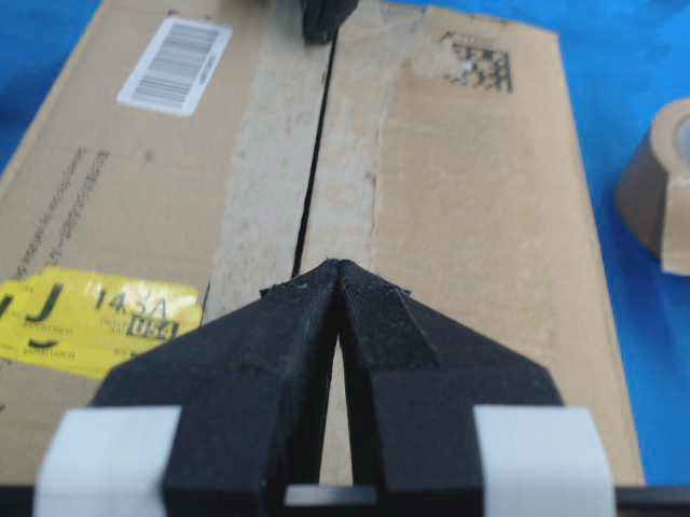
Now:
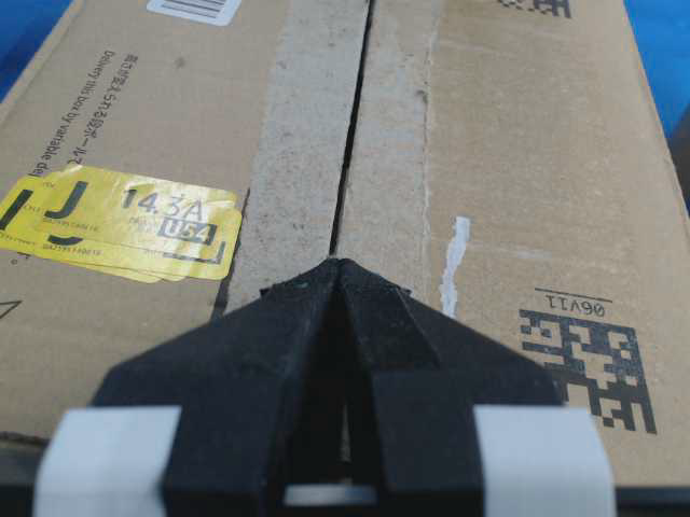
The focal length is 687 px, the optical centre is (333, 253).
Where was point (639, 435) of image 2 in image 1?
out of view
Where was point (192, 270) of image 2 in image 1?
hidden
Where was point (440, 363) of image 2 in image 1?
on the gripper
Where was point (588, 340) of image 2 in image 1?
hidden
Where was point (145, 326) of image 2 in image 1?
hidden
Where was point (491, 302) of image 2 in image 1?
hidden
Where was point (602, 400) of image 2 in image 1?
hidden
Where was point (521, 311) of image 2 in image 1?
hidden
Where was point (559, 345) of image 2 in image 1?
hidden
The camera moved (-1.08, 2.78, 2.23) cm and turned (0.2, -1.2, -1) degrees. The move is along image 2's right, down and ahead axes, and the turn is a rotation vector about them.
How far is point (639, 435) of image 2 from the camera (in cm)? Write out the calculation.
In image 1: out of view, so can't triangulate
Depth by eye ≈ 15.9 cm
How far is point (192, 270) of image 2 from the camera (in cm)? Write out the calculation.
In image 1: hidden, so can't triangulate
Depth by eye ≈ 16.5 cm
